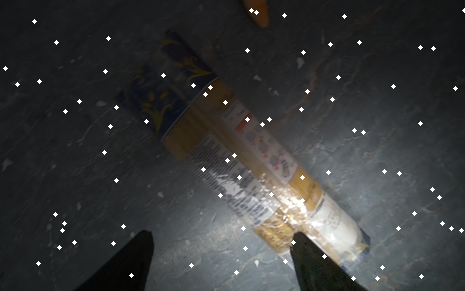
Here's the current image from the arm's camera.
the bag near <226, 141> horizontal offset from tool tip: Right 0.5 centimetres.
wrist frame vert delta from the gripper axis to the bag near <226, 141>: Up 2.7 centimetres.
